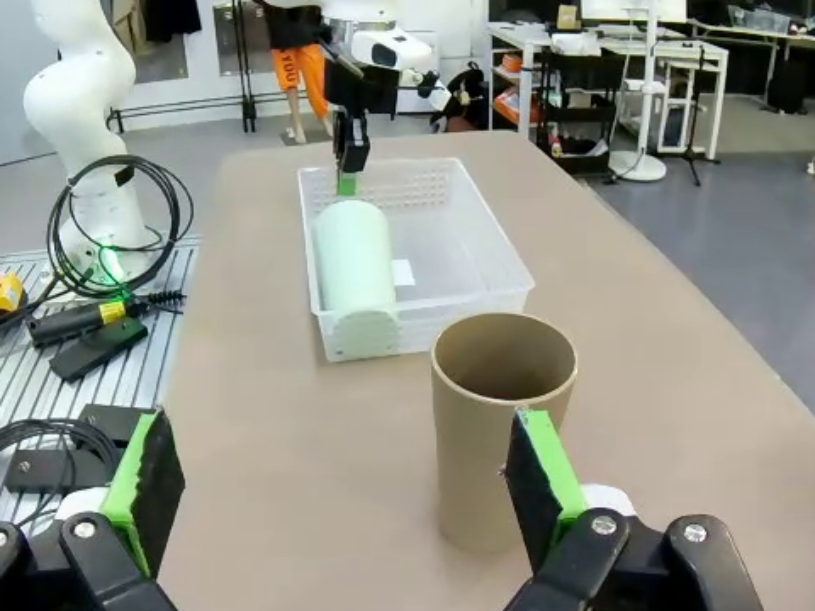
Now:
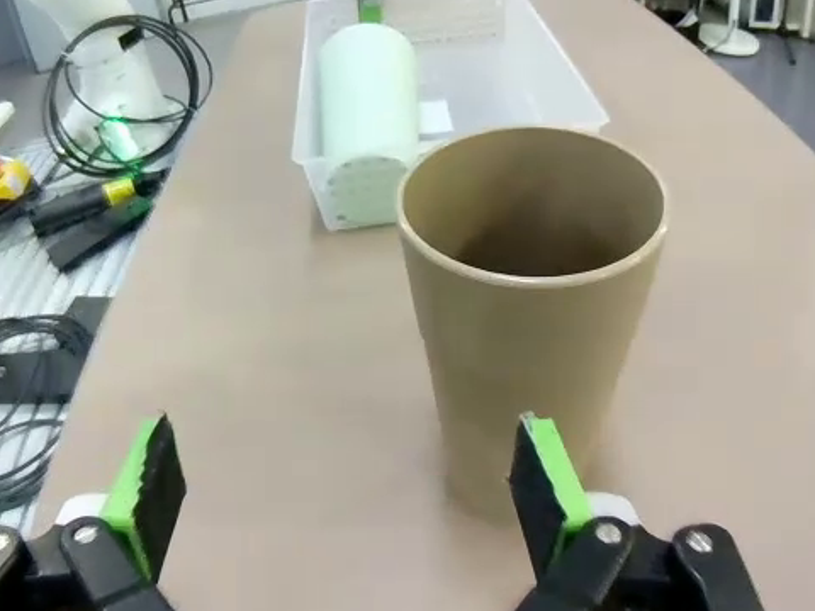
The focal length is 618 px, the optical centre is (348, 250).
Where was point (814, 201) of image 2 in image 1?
[687, 331]
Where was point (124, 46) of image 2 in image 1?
[119, 182]
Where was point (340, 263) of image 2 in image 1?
[340, 387]
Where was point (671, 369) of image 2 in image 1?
[579, 454]
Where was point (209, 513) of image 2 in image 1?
[276, 559]
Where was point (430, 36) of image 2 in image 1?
[391, 202]
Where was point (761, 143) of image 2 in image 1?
[649, 288]
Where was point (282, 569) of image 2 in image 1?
[336, 590]
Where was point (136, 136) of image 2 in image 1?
[123, 262]
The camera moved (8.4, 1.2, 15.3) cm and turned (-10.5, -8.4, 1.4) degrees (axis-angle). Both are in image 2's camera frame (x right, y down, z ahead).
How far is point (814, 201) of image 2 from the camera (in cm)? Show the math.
Same point in image 1: (687, 331)
Lens distortion: too large to triangulate
Estimated depth ≈ 38.9 cm
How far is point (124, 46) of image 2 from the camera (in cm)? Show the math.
Same point in image 1: (119, 182)
Lens distortion: too large to triangulate
Estimated depth ≈ 81.8 cm
